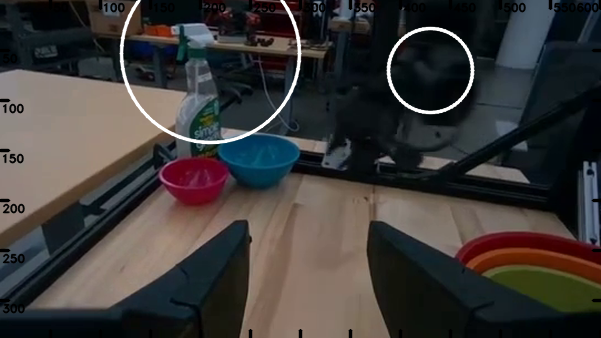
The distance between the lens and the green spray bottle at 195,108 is 0.64 metres.
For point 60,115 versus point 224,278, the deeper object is point 60,115.
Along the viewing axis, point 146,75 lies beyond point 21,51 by 0.84 metres.
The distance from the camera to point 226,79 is 3.76 metres.
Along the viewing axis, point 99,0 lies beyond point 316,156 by 1.93 metres.
